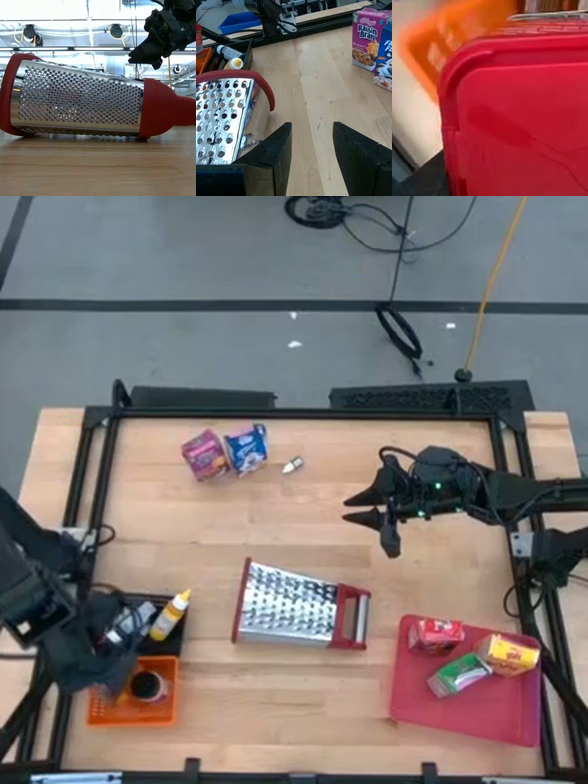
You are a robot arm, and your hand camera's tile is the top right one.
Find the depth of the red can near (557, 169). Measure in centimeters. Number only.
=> 7.9
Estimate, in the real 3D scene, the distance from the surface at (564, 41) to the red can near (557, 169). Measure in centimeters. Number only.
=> 2.5
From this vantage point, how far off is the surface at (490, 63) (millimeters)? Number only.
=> 75
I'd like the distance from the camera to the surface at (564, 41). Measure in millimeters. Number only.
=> 73
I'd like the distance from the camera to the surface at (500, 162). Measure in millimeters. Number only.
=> 80
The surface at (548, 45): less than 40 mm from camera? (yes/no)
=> No
